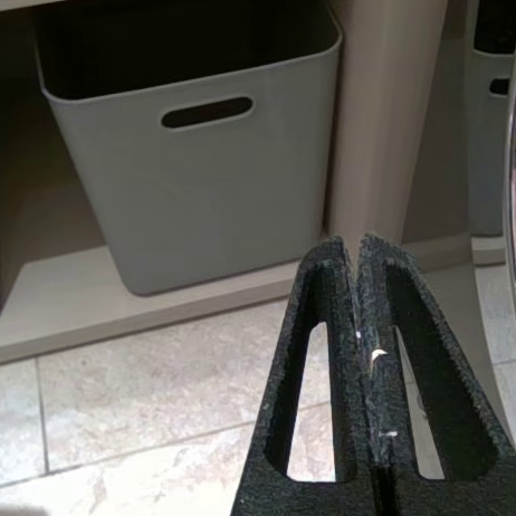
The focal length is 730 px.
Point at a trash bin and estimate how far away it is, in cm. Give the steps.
Pixel: (229, 110)
Edge pixels: (70, 153), (332, 111)
Span in the image = sqrt((332 - 70)^2 + (153 - 111)^2) = 265 px
True span: about 22.7 cm
Depth = focal length * true span / span in the image = 730 * 22.7 / 265 = 62.5 cm
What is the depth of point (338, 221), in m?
0.764
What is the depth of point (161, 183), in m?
0.655
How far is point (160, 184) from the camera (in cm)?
65.7
